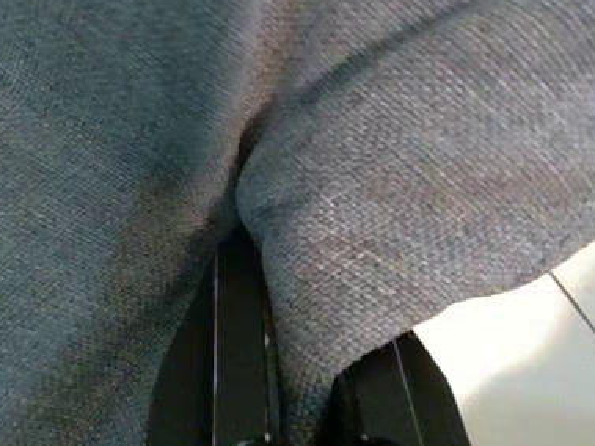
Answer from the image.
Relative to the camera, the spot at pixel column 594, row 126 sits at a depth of 3.1 in.
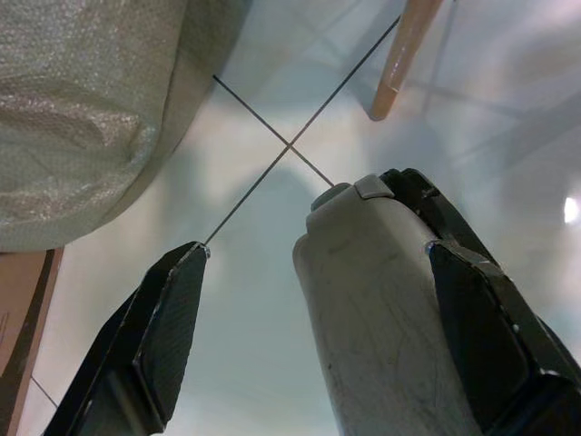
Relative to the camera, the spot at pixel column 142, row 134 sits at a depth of 13.4 in.
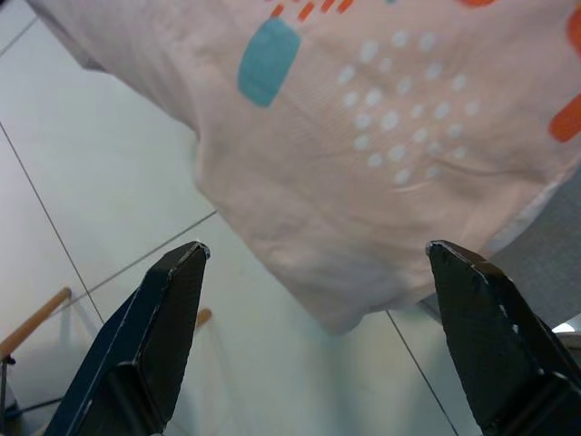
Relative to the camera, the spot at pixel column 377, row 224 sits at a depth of 7.7 in.
